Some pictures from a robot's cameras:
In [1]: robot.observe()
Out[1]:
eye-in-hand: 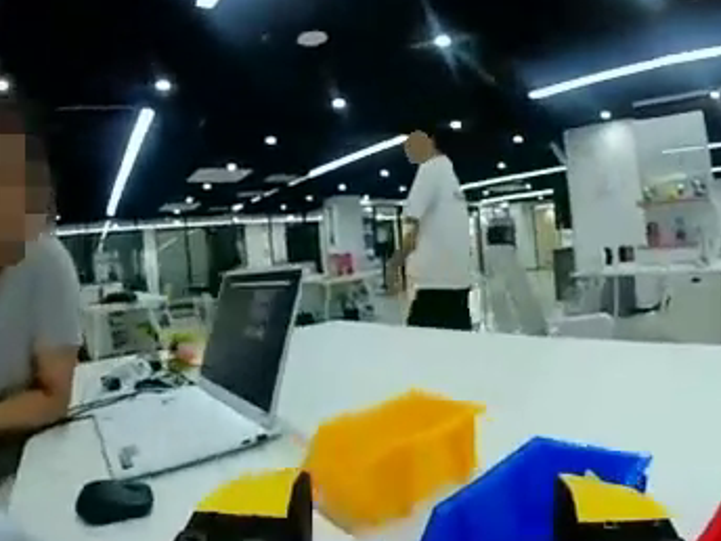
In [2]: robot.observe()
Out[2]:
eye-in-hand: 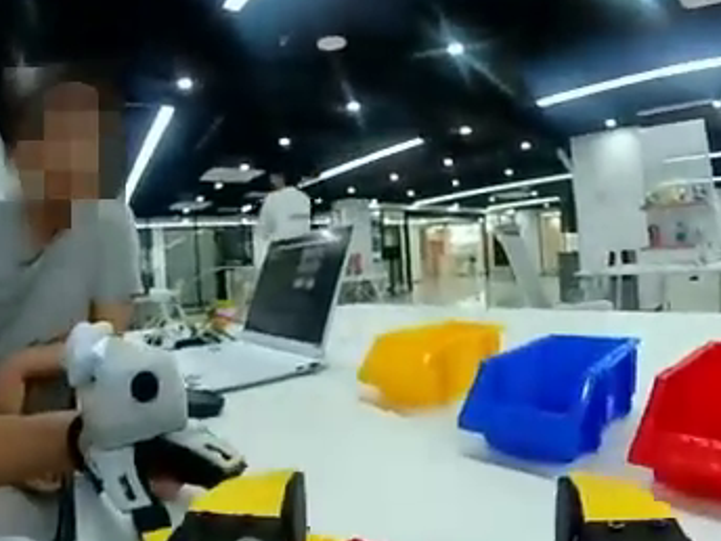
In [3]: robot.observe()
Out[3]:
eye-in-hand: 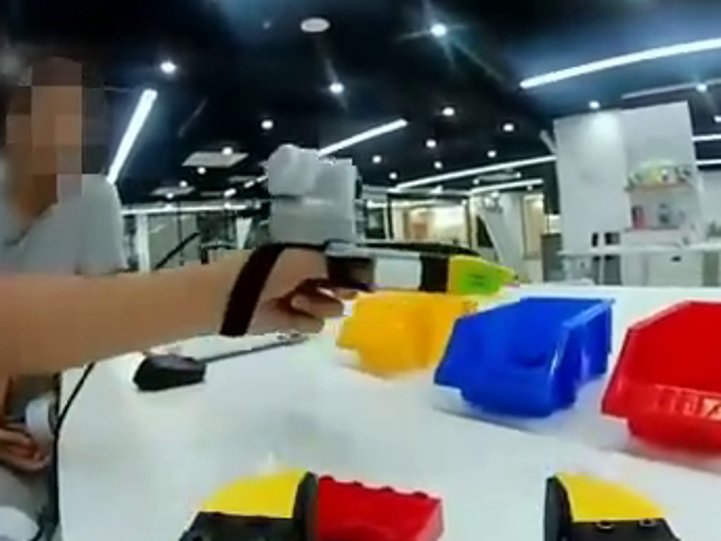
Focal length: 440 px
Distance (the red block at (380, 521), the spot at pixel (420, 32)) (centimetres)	373
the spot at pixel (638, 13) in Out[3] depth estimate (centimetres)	249
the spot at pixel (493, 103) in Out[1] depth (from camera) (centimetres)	418
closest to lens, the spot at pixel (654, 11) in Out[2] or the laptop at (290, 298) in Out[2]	laptop at (290, 298) in Out[2]
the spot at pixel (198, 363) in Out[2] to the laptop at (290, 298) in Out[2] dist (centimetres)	22
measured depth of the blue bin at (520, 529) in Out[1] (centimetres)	31
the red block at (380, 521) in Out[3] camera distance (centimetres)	16
